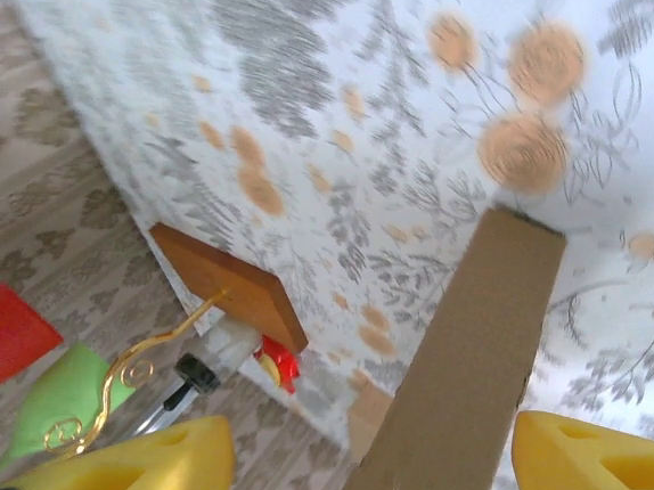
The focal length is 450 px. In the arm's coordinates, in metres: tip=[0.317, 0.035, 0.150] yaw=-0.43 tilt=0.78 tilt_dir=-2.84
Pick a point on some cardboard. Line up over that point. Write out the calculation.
Cardboard: pixel (424, 478)
Going straight down, the gripper lands at: (597, 106)
Gap right in the picture ~ 0.012 m, ignoring height (the point only appears left of the landing spot because of the viewpoint)
Gap up in the picture ~ -0.062 m
Picture right, in the arm's axes = (cos(yaw), sin(yaw)) = (cos(-0.43), sin(-0.43)) = (0.909, -0.417)
Picture up, in the arm's axes = (-sin(yaw), cos(yaw)) = (0.417, 0.909)
Move = gap right * picture right + gap up * picture up = 0.012 * (0.909, -0.417) + (-0.062) * (0.417, 0.909) = (-0.015, -0.061) m
Goal = tip + move = (0.317, 0.035) + (-0.015, -0.061) = (0.302, -0.026) m
Length of the move = sqrt((-0.015)**2 + (-0.061)**2) = 0.063 m
Lined up before moving (within 0.02 m)? 0.063 >= 0.02, so no
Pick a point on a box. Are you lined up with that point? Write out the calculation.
Box: pixel (368, 411)
Going straight down, the gripper lands at: (597, 106)
Gap right in the picture ~ -0.083 m
Gap up in the picture ~ -0.390 m
Picture right, in the arm's axes = (cos(yaw), sin(yaw)) = (cos(-0.43), sin(-0.43)) = (0.909, -0.417)
Picture up, in the arm's axes = (-sin(yaw), cos(yaw)) = (0.417, 0.909)
Move = gap right * picture right + gap up * picture up = -0.083 * (0.909, -0.417) + (-0.390) * (0.417, 0.909) = (-0.238, -0.320) m
Goal = tip + move = (0.317, 0.035) + (-0.238, -0.320) = (0.079, -0.285) m
Length of the move = sqrt((-0.238)**2 + (-0.320)**2) = 0.399 m
Lined up (within 0.02 m)? 0.399 >= 0.02, so no
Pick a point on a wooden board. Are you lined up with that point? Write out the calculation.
Wooden board: pixel (256, 300)
Going straight down, the gripper lands at: (597, 106)
Gap right in the picture ~ -0.235 m
Gap up in the picture ~ -0.309 m
Picture right, in the arm's axes = (cos(yaw), sin(yaw)) = (cos(-0.43), sin(-0.43)) = (0.909, -0.417)
Picture up, in the arm's axes = (-sin(yaw), cos(yaw)) = (0.417, 0.909)
Move = gap right * picture right + gap up * picture up = -0.235 * (0.909, -0.417) + (-0.309) * (0.417, 0.909) = (-0.342, -0.183) m
Goal = tip + move = (0.317, 0.035) + (-0.342, -0.183) = (-0.025, -0.148) m
Length of the move = sqrt((-0.342)**2 + (-0.183)**2) = 0.388 m
Lined up (within 0.02 m)? 0.388 >= 0.02, so no
